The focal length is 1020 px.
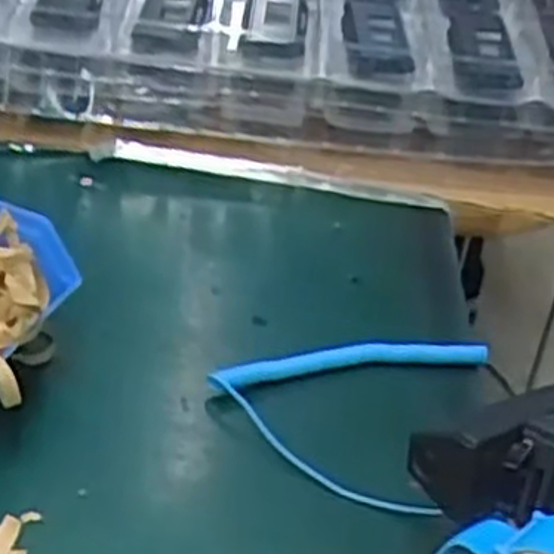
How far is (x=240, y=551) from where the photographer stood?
37.5 cm

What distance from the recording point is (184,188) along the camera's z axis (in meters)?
0.571

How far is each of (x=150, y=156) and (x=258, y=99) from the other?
0.227 ft

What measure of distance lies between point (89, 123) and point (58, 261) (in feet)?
0.553

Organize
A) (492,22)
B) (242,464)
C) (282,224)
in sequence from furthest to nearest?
(492,22), (282,224), (242,464)

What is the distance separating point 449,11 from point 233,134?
164 millimetres

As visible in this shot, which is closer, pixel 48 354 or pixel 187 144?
pixel 48 354

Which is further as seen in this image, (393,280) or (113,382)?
(393,280)

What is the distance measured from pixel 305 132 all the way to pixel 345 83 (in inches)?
1.37

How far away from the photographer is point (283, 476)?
408 millimetres

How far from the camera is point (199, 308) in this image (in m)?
0.489

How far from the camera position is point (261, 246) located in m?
0.553

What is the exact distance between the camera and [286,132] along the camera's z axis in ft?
1.926

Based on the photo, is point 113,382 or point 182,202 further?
point 182,202

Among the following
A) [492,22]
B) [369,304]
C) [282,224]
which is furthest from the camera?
[492,22]

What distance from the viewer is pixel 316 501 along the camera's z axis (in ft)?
1.314

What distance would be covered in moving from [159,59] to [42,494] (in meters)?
0.279

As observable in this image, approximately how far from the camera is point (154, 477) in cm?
39.9

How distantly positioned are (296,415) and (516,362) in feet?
4.005

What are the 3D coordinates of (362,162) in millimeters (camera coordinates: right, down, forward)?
(48, -65, 585)

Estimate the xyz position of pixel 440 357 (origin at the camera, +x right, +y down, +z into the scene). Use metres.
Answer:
(0.075, 0.037, 0.470)

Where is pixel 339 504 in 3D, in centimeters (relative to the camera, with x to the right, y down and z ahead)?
(2.5, 9.0, 40.1)

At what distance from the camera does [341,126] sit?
1.925 feet
